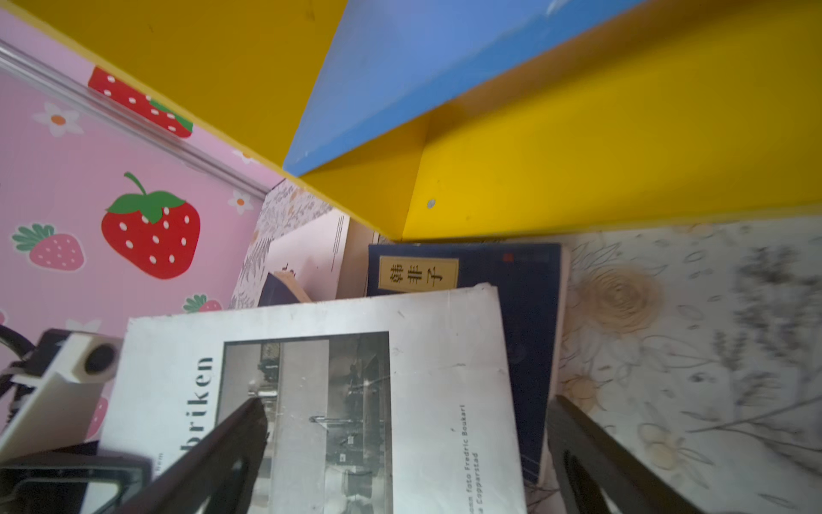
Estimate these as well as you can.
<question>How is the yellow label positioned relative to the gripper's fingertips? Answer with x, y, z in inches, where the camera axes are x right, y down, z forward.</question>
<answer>(0.0, -1.2, 6.9)</answer>
